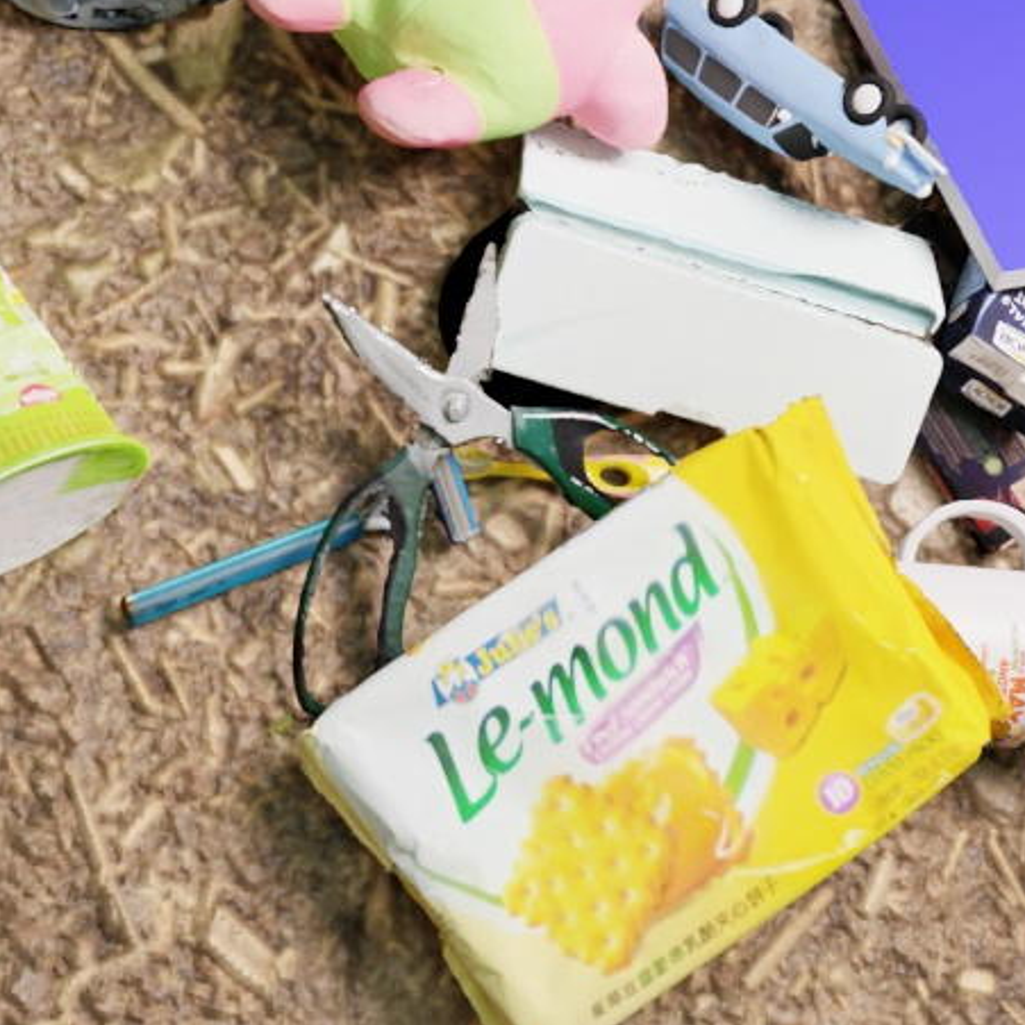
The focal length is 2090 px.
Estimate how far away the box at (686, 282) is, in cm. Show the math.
Edges: (504, 242), (942, 370)
Actual size: about 19.8 cm
Size in pixels = sqrt((942 - 504)^2 + (370 - 242)^2) = 456 px
Distance = focal length * actual size / size in pixels = 2090 * 19.8 / 456 = 90.8 cm
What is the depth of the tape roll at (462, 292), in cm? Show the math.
Edges: (511, 207), (594, 409)
Actual size: about 9.5 cm
Size in pixels = sqrt((594 - 511)^2 + (409 - 207)^2) = 218 px
Distance = focal length * actual size / size in pixels = 2090 * 9.5 / 218 = 91.1 cm
